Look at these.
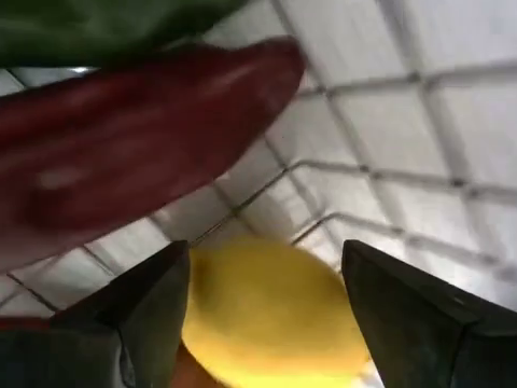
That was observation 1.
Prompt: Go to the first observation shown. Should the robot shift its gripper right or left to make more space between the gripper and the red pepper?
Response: right

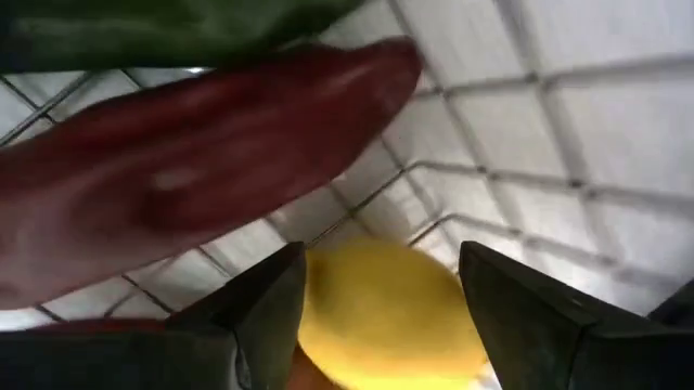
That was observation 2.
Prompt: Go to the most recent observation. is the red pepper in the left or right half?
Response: left

